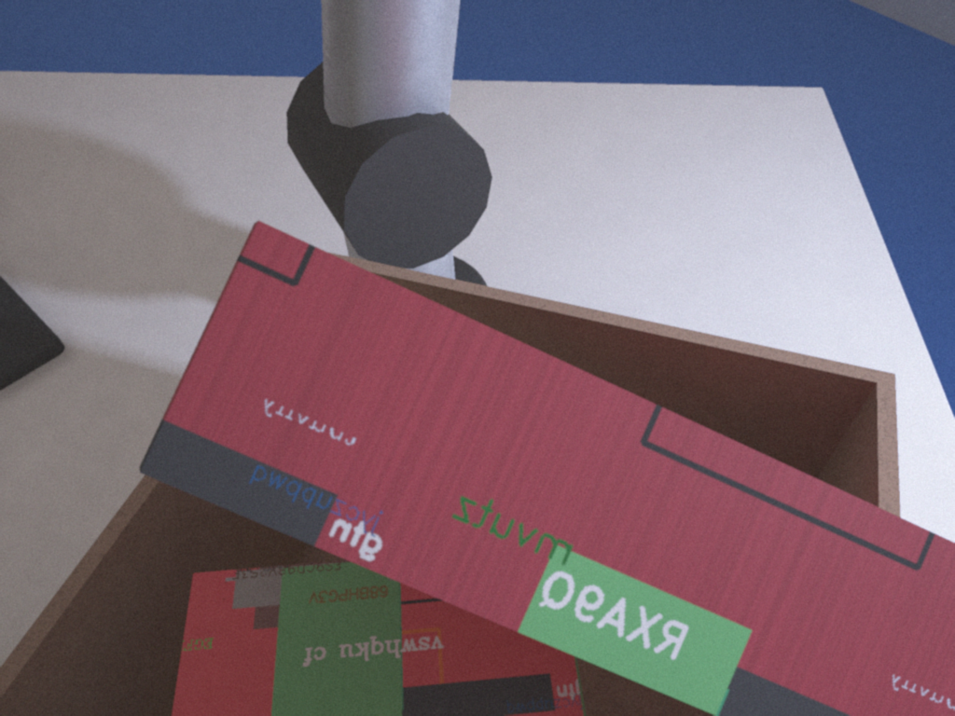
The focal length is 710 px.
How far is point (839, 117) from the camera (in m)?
2.371
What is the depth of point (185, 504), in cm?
32.2
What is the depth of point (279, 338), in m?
0.142
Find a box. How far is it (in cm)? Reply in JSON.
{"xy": [550, 499], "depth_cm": 14.7}
